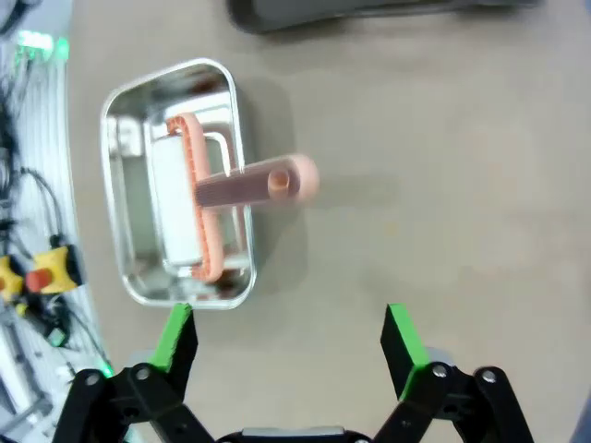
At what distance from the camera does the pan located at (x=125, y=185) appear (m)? Close to 0.269 metres.
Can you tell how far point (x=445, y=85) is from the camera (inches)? Close to 9.4 inches.
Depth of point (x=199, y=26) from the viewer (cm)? The camera is 27.4 centimetres from point (x=199, y=26).
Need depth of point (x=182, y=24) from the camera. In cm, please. 27.7 centimetres or so.
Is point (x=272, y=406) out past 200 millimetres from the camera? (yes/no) yes
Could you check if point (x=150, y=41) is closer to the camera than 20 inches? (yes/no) yes
